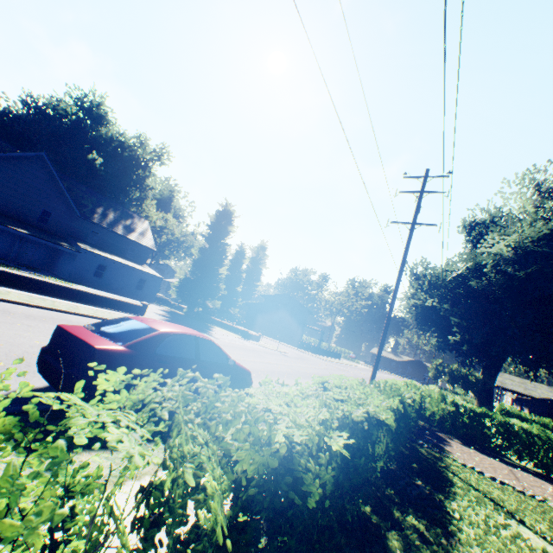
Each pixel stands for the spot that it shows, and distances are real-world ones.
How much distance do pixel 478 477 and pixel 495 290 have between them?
21356 millimetres

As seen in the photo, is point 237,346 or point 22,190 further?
point 22,190

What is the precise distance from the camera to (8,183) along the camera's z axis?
26.5m

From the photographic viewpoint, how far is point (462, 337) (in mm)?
28766

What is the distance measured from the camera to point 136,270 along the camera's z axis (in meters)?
33.2

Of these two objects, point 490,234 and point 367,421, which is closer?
point 367,421

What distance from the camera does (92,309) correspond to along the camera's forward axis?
14.4 m

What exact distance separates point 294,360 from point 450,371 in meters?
51.6

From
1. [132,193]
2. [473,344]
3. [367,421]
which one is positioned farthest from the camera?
[132,193]

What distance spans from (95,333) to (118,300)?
13.8 meters

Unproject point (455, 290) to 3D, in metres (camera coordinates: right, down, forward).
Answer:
(17.70, 1.41, 27.30)

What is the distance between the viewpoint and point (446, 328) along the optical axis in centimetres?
2992

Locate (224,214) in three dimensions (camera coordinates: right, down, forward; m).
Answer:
(-6.79, -8.03, 35.94)

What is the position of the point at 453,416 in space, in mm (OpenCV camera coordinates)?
(8967, 7081, 14031)

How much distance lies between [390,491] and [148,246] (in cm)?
4004

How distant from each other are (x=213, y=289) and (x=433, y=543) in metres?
32.9

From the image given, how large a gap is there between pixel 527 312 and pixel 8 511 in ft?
96.6

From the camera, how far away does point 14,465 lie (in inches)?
28.9

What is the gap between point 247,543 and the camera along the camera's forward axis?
6.28 ft

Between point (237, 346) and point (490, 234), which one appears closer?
point (237, 346)

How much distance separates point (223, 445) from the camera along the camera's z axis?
4.77 feet

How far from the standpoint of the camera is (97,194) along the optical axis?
36969mm

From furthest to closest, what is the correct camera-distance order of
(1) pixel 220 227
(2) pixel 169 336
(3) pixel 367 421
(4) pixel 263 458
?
(1) pixel 220 227
(2) pixel 169 336
(3) pixel 367 421
(4) pixel 263 458
